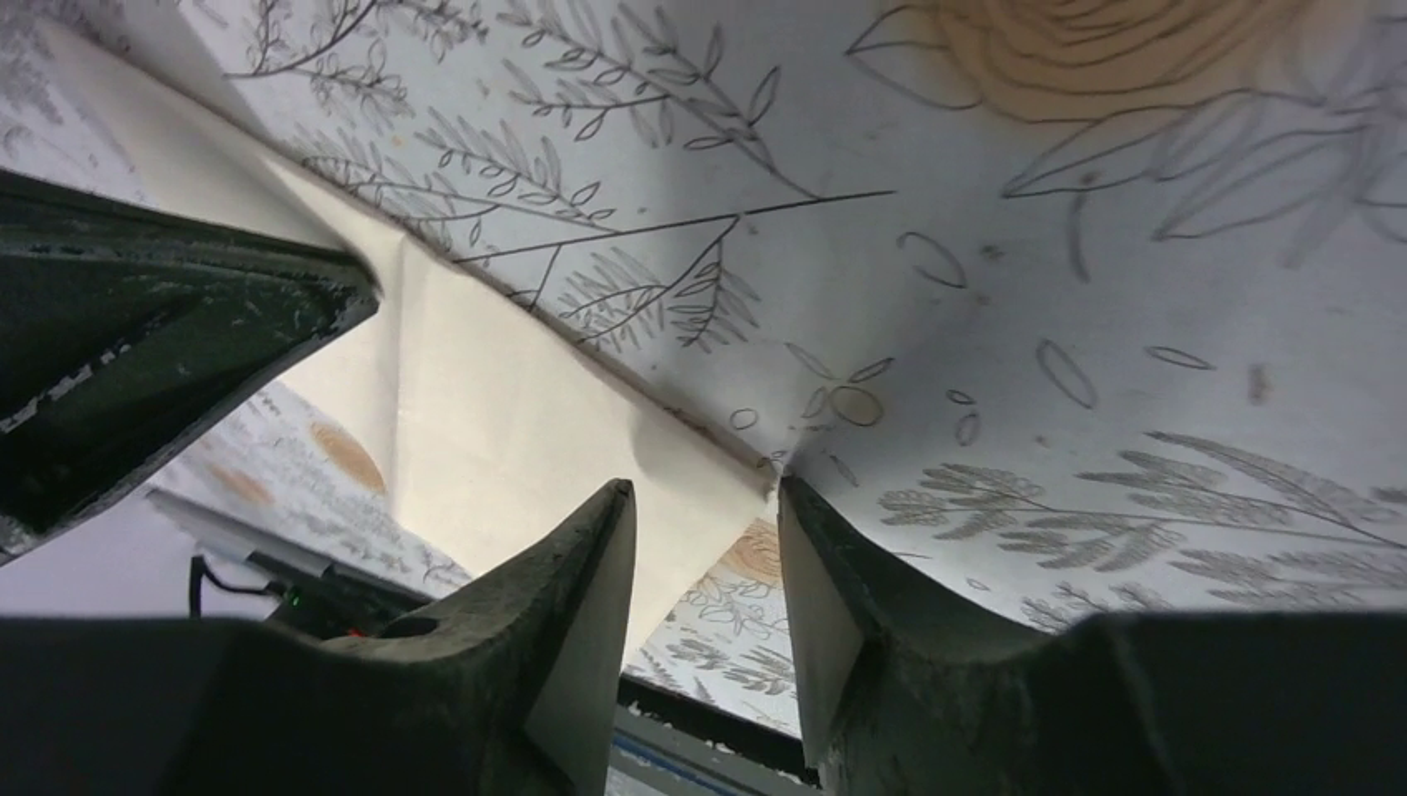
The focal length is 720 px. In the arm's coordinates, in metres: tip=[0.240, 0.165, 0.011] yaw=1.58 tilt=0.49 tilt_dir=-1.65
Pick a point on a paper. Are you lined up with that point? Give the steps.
Paper: pixel (500, 423)
Going straight down, the gripper lands at: (724, 466)
Error right in the image ~ -0.066 m
Error up in the image ~ -0.021 m (measured in the arm's xy plane; from this camera angle, the point appears above the landing spot)
Image right, in the arm's axes = (cos(yaw), sin(yaw)) = (cos(1.58), sin(1.58)) = (-0.009, 1.000)
Image up, in the arm's axes = (-sin(yaw), cos(yaw)) = (-1.000, -0.009)
Move = error right * image right + error up * image up = -0.066 * (-0.009, 1.000) + (-0.021) * (-1.000, -0.009) = (0.022, -0.066) m
Goal = tip + move = (0.240, 0.165) + (0.022, -0.066) = (0.262, 0.099) m
Distance to move = sqrt(0.022**2 + (-0.066)**2) = 0.070 m
Lined up (within 0.02 m)? 0.070 >= 0.02, so no
